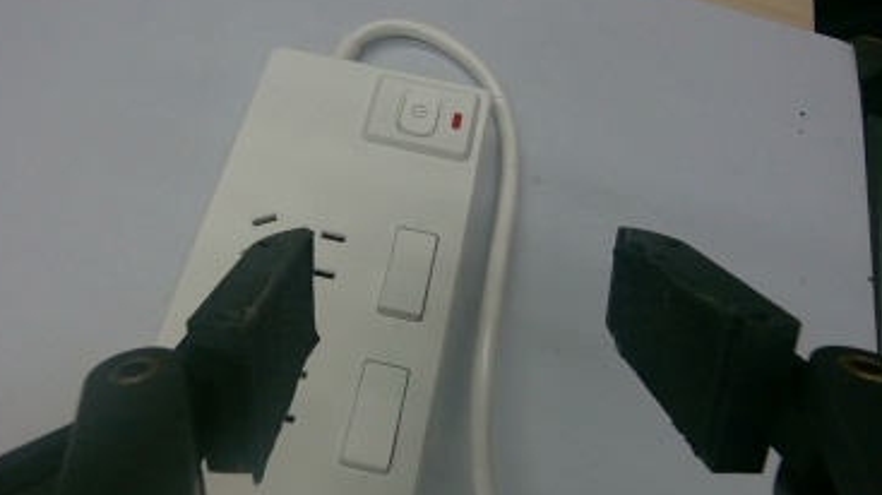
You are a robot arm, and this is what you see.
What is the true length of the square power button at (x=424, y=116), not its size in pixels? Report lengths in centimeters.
3.7 centimeters.

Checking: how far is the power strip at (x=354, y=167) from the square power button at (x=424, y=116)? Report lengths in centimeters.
3.1 centimeters.

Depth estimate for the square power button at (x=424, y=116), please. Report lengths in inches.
7.2 inches.

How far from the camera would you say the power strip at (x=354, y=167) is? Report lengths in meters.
0.178 meters.

